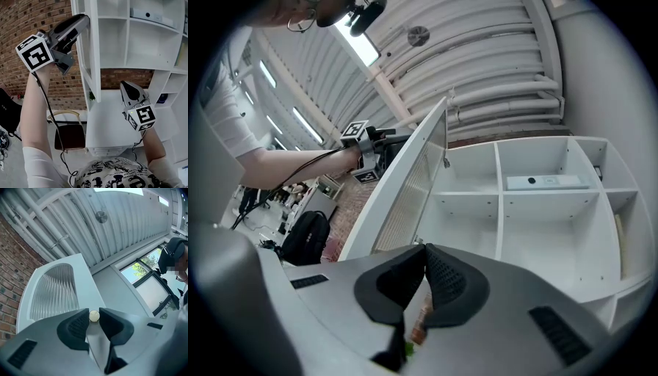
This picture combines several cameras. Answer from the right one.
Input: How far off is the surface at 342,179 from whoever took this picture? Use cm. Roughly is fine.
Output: It's about 314 centimeters away.
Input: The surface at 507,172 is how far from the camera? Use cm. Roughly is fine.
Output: Depth: 61 centimeters.
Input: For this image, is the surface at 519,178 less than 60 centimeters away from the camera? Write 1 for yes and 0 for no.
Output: 1
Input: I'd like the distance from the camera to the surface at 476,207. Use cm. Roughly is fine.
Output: I'd estimate 48 centimeters.
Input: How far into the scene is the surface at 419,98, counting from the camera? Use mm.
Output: The surface at 419,98 sits about 1310 millimeters away.
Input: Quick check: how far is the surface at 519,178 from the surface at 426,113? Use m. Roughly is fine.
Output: That's roughly 1.13 meters.
